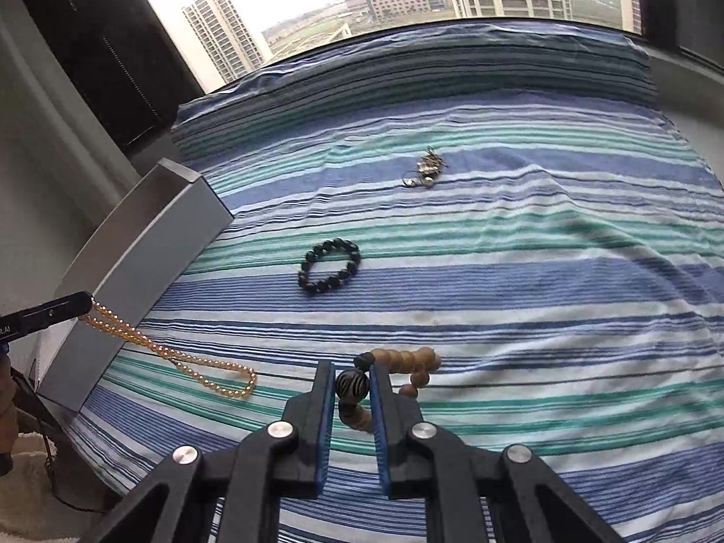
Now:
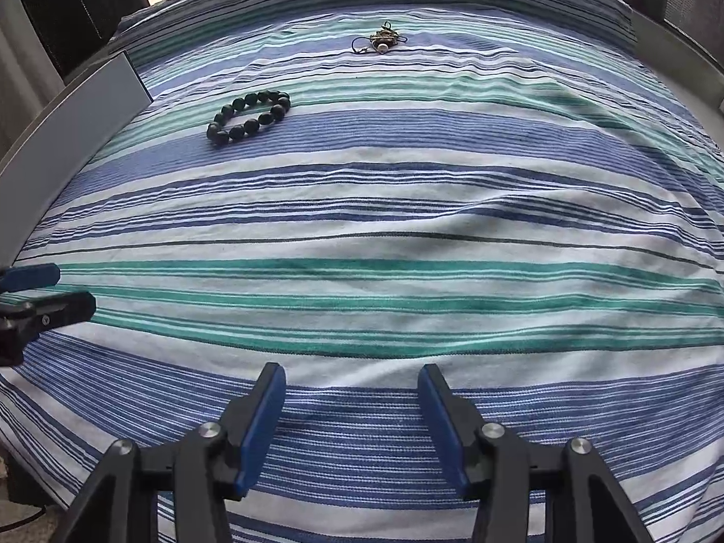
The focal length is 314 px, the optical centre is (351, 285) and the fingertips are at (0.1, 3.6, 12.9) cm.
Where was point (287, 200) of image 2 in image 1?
[367, 354]
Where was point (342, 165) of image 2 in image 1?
[403, 327]
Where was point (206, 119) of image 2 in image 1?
[292, 258]
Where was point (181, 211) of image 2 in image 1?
[290, 351]
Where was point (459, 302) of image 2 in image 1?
[470, 428]
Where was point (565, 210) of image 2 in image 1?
[553, 355]
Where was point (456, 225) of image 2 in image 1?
[473, 378]
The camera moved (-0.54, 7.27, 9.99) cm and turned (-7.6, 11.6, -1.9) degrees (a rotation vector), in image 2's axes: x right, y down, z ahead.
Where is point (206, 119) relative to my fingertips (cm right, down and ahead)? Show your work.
In image 1: (292, 258)
Lens distortion: too large to triangulate
Depth ≈ 24.1 cm
Right of the camera ≈ -13.6 cm
Down from the camera ≈ -15.6 cm
From the fingertips = (right, down, depth) − fingertips = (-13.6, -15.6, 24.1) − (0.1, 3.6, 12.9) = (-13.7, -19.2, 11.2) cm
Between the fingers? no
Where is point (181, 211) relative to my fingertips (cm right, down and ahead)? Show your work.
In image 1: (290, 351)
Lens distortion: too large to triangulate
Depth ≈ 18.4 cm
Right of the camera ≈ -11.4 cm
Down from the camera ≈ -5.0 cm
From the fingertips = (right, down, depth) − fingertips = (-11.4, -5.0, 18.4) − (0.1, 3.6, 12.9) = (-11.5, -8.6, 5.5) cm
Between the fingers? no
